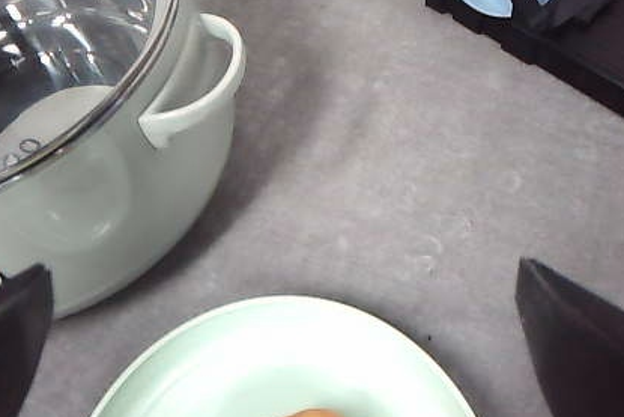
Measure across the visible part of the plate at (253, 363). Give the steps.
Physical size ≈ 16.8 cm
Edge pixels: (109, 390), (457, 390)
Apparent size = 457 - 109 = 348 px
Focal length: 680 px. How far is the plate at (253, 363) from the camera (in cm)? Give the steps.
Depth = focal length × physical size / apparent size = 680 × 16.8 / 348 = 32.8 cm
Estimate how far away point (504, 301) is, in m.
0.36
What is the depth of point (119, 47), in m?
0.46
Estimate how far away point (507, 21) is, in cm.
44.4
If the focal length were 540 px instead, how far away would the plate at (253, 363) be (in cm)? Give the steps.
Depth = focal length × physical size / apparent size = 540 × 16.8 / 348 = 26.1 cm
